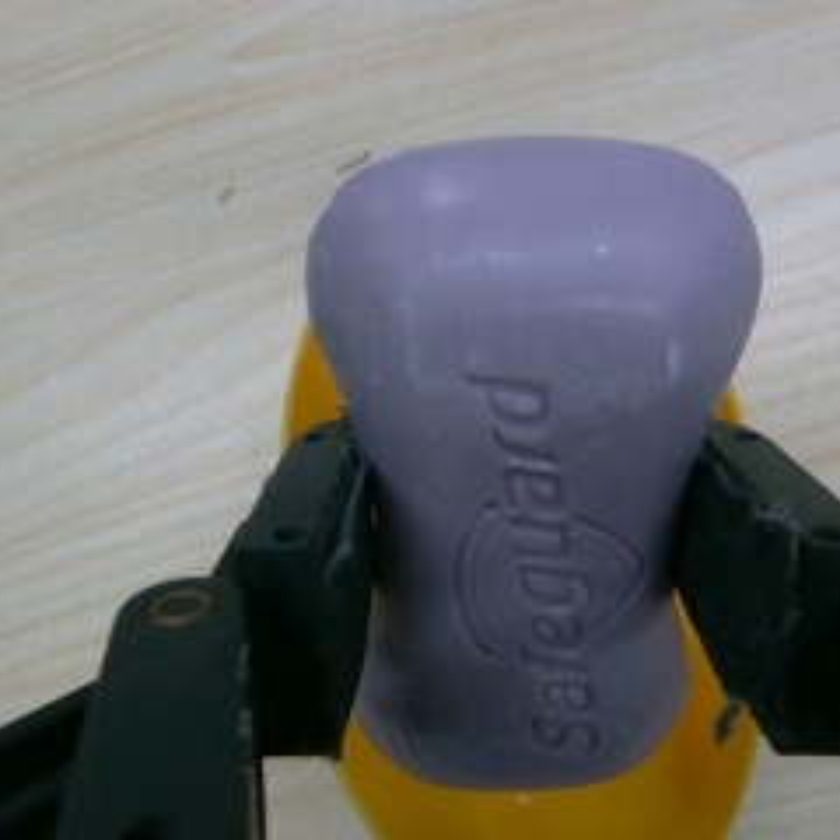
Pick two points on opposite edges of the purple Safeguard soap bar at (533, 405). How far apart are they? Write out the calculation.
True size ≈ 7.5 cm
Endpoints: (533, 141), (533, 785)
Size in the image = 785 - 141 = 644 px
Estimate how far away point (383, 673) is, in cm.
9.5
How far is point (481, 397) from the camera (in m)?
0.079
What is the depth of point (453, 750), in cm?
9.3
